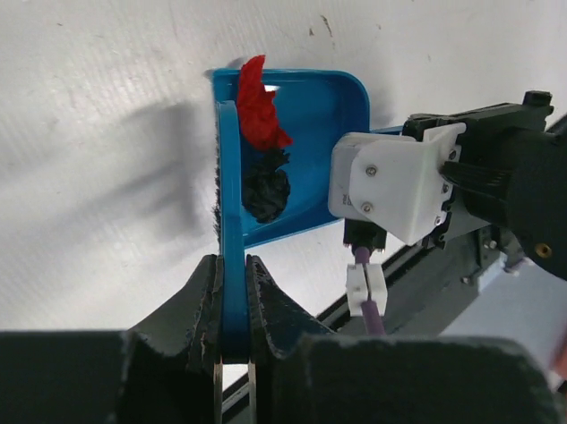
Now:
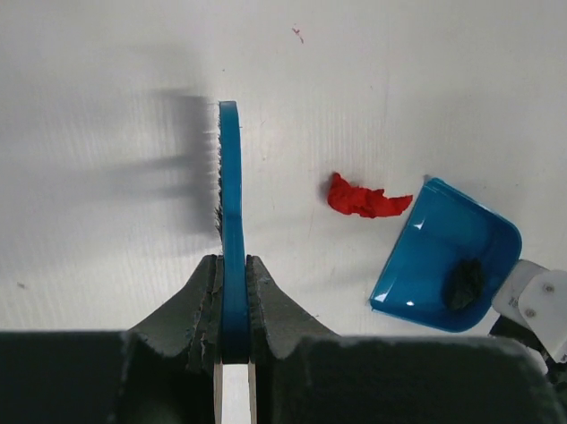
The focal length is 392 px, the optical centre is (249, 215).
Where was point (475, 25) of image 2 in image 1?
out of view
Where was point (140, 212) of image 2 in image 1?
out of view
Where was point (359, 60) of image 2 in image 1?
out of view
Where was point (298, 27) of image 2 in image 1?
out of view
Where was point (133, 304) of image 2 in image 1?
out of view
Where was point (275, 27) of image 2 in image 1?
out of view
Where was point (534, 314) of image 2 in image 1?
moved
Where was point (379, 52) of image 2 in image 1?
out of view
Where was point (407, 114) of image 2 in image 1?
out of view
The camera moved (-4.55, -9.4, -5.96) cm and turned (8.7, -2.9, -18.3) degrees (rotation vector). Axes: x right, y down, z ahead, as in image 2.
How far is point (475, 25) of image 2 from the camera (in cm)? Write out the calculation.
Same point in image 1: out of view, so can't triangulate
Depth by eye ≈ 31.8 cm
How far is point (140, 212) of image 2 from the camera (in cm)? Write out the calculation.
Same point in image 1: out of view, so can't triangulate
Depth by eye ≈ 24.8 cm
